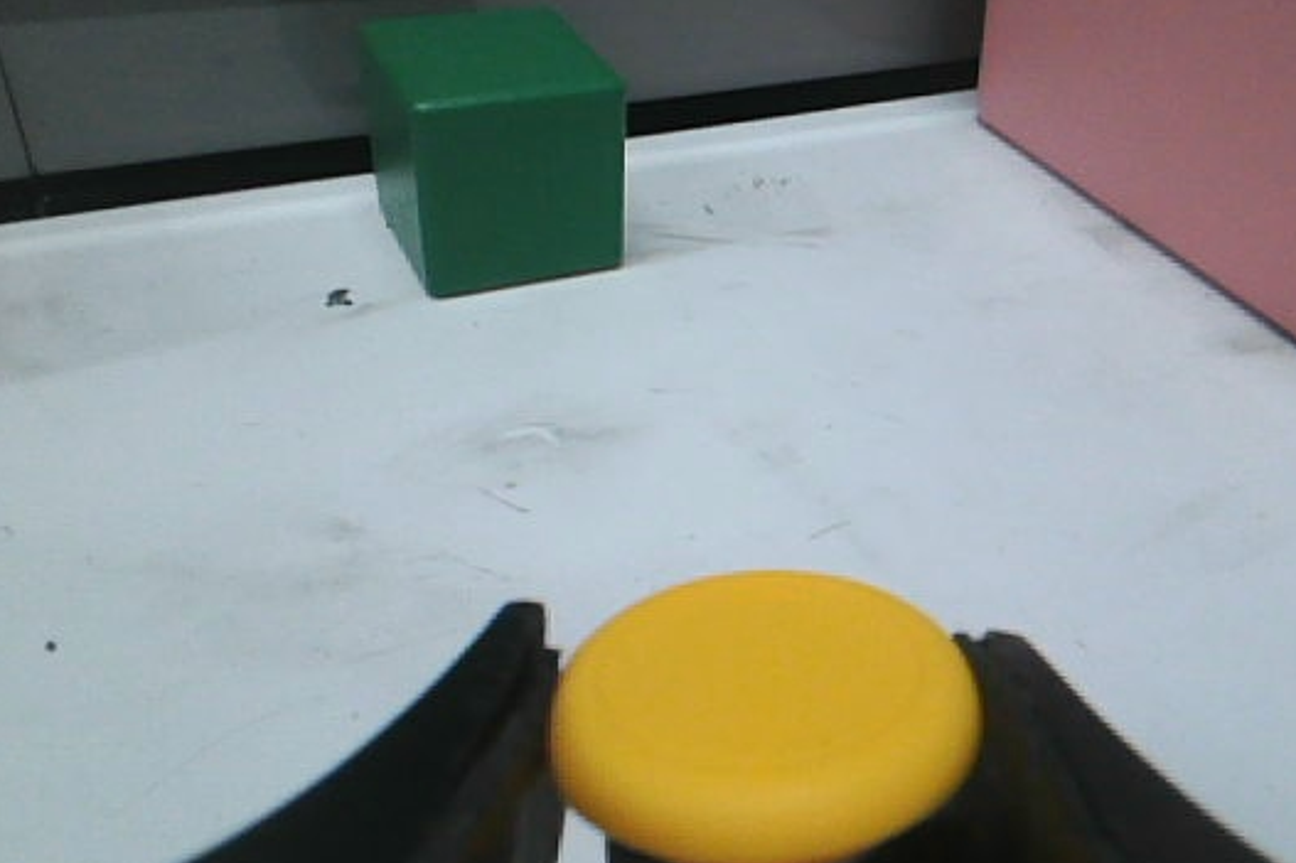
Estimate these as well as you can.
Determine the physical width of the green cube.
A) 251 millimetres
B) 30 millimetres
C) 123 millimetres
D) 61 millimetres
D
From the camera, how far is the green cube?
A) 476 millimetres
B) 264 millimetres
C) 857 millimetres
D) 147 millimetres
B
